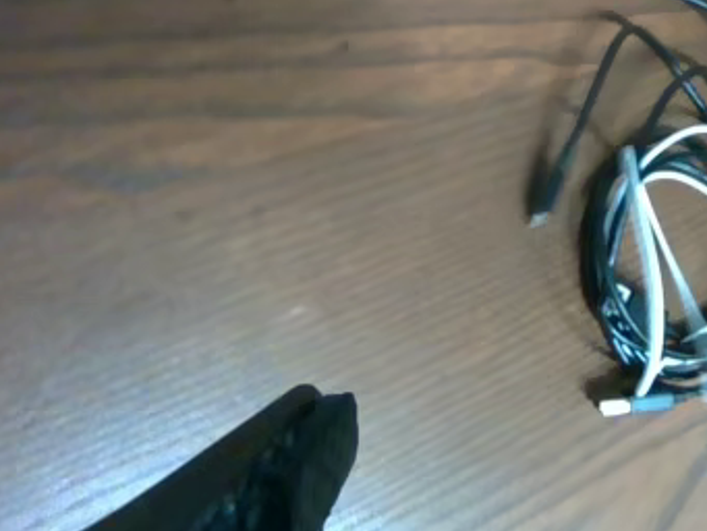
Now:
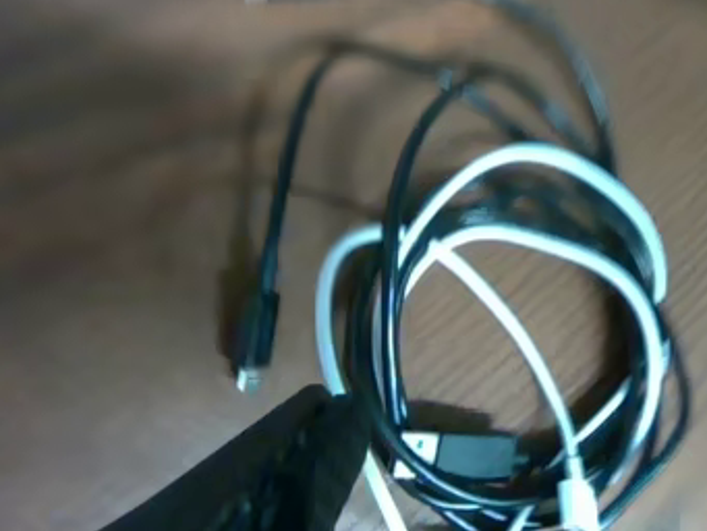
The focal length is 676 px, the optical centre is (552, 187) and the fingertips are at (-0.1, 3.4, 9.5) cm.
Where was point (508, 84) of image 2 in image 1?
out of view
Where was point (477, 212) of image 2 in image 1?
[677, 161]
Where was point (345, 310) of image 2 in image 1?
[587, 199]
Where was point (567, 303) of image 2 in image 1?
out of view
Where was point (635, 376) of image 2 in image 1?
out of view
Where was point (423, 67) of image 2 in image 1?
[664, 52]
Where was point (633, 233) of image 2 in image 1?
out of view
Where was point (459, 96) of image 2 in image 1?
[684, 81]
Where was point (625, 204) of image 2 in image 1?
out of view
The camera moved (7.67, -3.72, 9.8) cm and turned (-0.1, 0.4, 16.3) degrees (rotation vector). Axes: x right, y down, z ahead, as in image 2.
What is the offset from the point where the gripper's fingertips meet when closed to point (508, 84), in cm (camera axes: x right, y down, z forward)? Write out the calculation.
In image 1: out of view, so can't triangulate
Depth ≈ 25.5 cm
Right of the camera = (x − centre x) × depth ÷ focal length = (508 − 552) × 25.5 ÷ 676 = -1.7 cm
Down from the camera = (y − centre y) × depth ÷ focal length = (84 − 187) × 25.5 ÷ 676 = -3.9 cm
From the fingertips = (right, down, depth) − fingertips = (-1.7, -3.9, 25.5) − (-0.1, 3.4, 9.5) = (-1.6, -7.3, 16.0) cm
If I closed now, would that point be between the fingertips? no
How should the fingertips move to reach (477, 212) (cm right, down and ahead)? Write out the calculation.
In image 1: (677, 161)
Lens distortion: small
With the camera's turn undone = (677, 161) rotated by (0.1, -0.4, -16.3) degrees = (660, 127)
Shift in x = 660 − 477 = 183 px
Pixels from centre = 660 − 552 = 108 px
Depth = (focal length × move right − pixels from centre × move ahead) ÷ shift = (676 × 7.67 − 108 × 9.8) ÷ 183 = (5184.92 − 1058.4) ÷ 183 = 4126.52 ÷ 183 = 22.5 cm
Right of the camera = (x − centre x) × depth ÷ focal length = (477 − 552) × 22.5 ÷ 676 = -2.5 cm
Down from the camera = (y − centre y) × depth ÷ focal length = (212 − 187) × 22.5 ÷ 676 = 0.8 cm
From the fingertips = (right, down, depth) − fingertips = (-2.5, 0.8, 22.5) − (-0.1, 3.4, 9.5) = (-2.4, -2.6, 13.0) cm
If I closed now, would that point be between the fingertips? no
